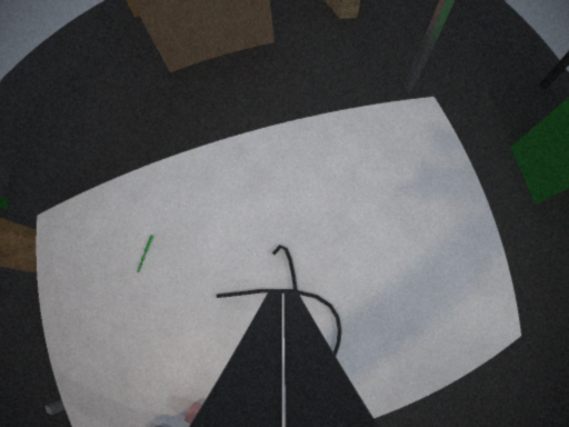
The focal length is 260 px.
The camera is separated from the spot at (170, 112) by 146.2 cm.
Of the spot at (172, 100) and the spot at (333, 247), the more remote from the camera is the spot at (172, 100).
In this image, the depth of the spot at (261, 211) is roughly 40.3 cm.
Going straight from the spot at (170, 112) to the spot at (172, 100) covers 10.7 cm.
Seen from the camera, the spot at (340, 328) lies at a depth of 34.4 cm.
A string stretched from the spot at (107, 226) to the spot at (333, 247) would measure 41.5 cm.
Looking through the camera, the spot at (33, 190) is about 140.4 cm away.
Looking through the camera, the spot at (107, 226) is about 41.2 cm away.
